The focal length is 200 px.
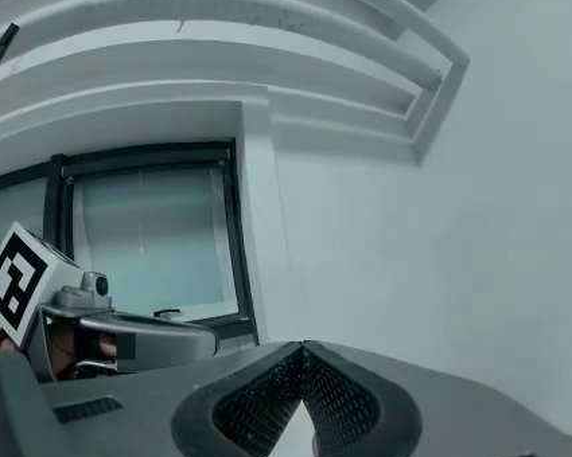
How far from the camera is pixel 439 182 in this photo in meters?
0.932

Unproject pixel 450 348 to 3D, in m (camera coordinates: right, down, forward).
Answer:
(0.929, 0.672, 0.826)

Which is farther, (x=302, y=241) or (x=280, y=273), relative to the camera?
(x=302, y=241)

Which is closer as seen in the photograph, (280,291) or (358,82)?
(280,291)

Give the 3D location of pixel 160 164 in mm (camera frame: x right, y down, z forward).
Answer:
(-579, -302, 859)

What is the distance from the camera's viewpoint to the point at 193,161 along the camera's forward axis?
911 mm

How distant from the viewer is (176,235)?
2.910 ft

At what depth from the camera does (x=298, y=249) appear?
74.9 cm

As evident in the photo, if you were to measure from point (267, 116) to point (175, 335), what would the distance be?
0.809 m

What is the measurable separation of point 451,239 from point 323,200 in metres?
0.734

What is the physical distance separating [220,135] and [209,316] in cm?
85.8

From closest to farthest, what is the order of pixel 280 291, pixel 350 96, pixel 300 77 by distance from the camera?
pixel 280 291
pixel 300 77
pixel 350 96

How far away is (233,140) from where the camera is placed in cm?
98.5

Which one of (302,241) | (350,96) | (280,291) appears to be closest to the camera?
(280,291)

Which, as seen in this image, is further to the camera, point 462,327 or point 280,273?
point 462,327

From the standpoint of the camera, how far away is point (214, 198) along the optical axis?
96.0 centimetres

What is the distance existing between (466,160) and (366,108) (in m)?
0.600

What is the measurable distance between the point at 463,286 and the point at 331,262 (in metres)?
0.745

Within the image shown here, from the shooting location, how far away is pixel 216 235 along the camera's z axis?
3.082 feet

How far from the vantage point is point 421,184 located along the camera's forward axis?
3.429ft

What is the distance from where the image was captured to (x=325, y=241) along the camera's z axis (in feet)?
2.590

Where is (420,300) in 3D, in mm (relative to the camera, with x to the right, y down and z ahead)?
(701, 368, 889)

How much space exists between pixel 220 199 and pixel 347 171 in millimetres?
614
